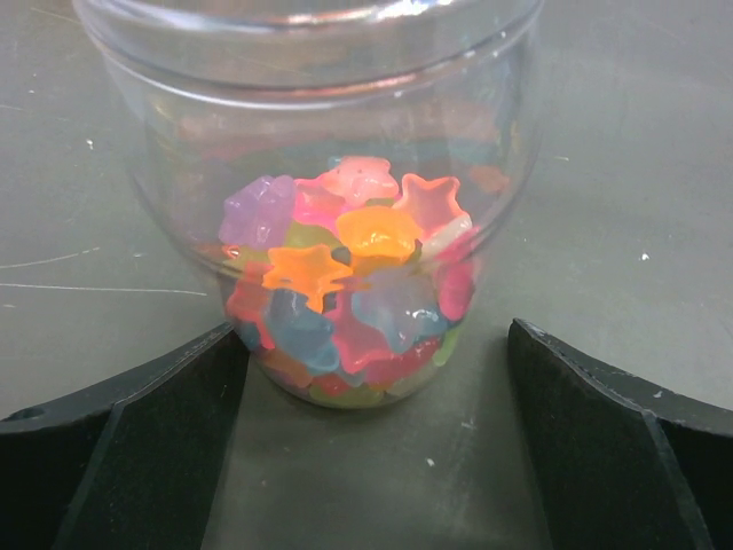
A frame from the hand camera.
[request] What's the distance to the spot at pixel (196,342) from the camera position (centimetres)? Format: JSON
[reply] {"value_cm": 12}
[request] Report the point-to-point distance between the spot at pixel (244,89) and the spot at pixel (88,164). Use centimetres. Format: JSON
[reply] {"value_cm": 8}
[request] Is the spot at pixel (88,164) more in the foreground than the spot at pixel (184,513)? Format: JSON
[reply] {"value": false}
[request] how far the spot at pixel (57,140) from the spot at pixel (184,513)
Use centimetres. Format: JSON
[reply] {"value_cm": 19}
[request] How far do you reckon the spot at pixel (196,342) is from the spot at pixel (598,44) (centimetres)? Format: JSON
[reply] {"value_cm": 25}
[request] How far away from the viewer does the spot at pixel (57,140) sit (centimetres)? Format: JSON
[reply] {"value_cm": 20}
